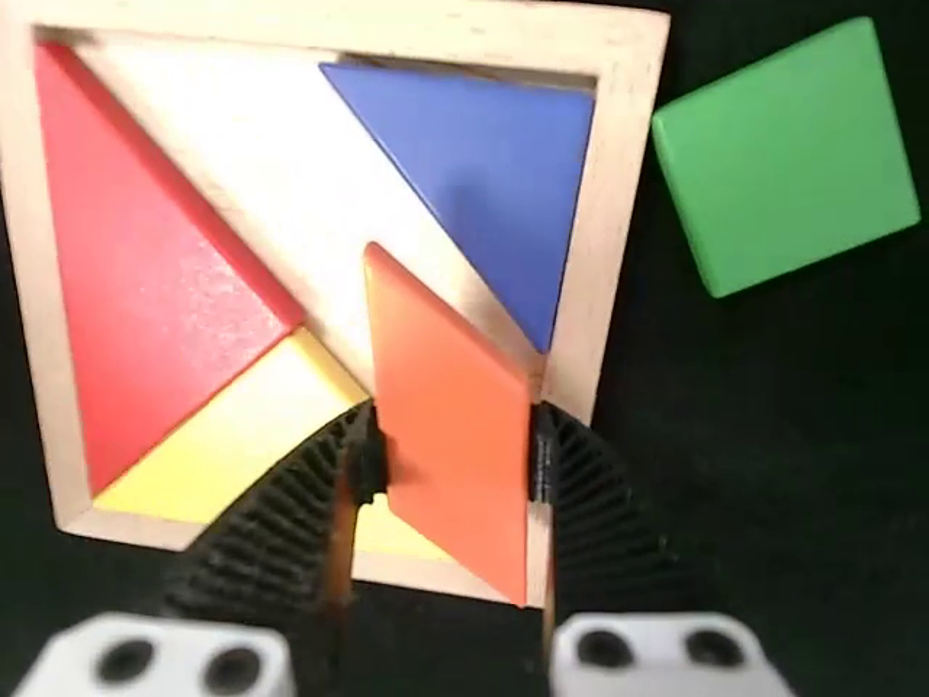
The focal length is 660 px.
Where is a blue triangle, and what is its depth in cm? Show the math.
Location: (479, 161)
Opposite edges: (430, 211), (585, 91)
Apparent size = sqrt((585 - 430)**2 + (211 - 91)**2) = 196 px
Physical size ~ 3.4 cm
Depth = focal length * physical size / apparent size = 660 * 3.4 / 196 = 11.4 cm
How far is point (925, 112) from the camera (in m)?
0.113
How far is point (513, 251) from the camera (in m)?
0.122
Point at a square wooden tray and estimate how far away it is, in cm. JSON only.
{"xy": [617, 218], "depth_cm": 11.8}
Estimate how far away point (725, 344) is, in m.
0.131
